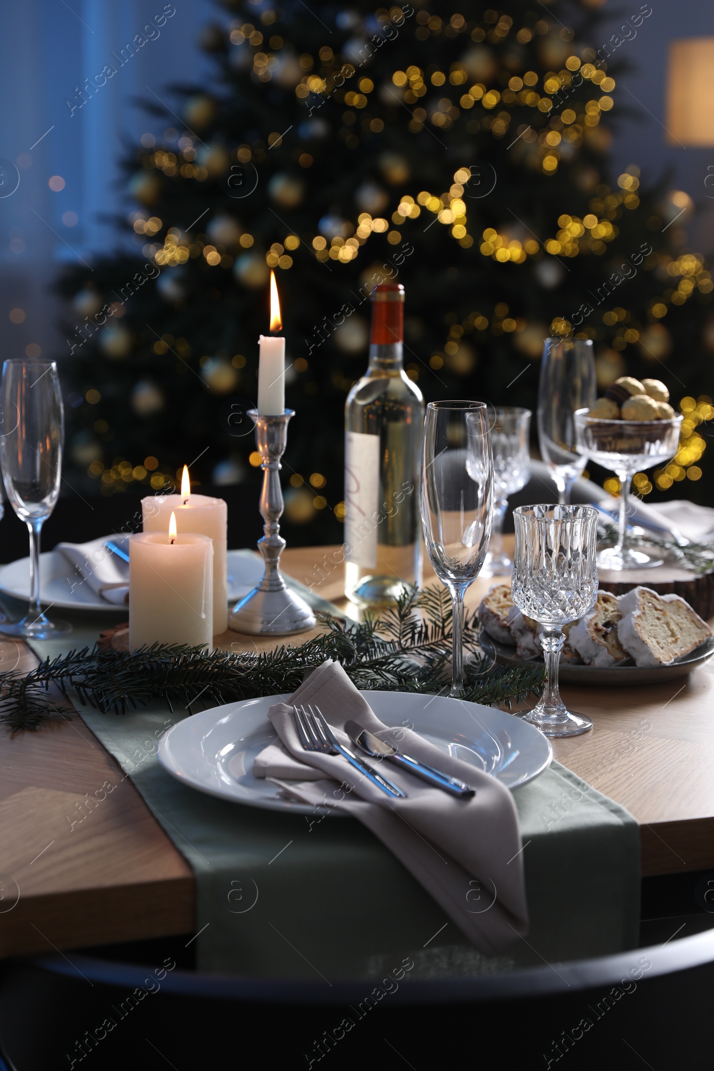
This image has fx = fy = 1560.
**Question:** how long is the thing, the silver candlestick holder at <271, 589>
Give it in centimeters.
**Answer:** roughly 19.5 cm

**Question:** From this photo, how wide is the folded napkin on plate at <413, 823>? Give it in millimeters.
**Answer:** roughly 97 mm

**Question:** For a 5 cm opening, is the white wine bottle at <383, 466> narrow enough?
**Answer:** no

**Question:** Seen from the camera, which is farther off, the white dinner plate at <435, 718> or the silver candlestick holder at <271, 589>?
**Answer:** the silver candlestick holder

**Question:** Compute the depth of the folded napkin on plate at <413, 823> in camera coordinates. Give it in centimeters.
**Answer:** roughly 94.9 cm

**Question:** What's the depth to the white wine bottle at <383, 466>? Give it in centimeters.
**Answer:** roughly 148.1 cm

